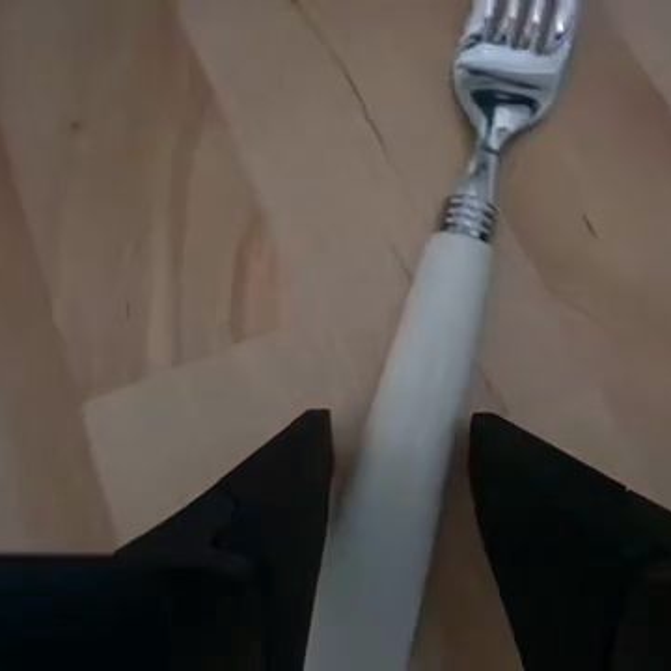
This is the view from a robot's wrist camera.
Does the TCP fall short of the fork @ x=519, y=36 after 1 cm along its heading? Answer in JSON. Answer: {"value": true}
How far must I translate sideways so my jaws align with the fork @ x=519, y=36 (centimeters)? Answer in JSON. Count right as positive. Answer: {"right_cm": 2.2}
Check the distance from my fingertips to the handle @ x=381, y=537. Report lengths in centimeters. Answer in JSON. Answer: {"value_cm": 2.1}
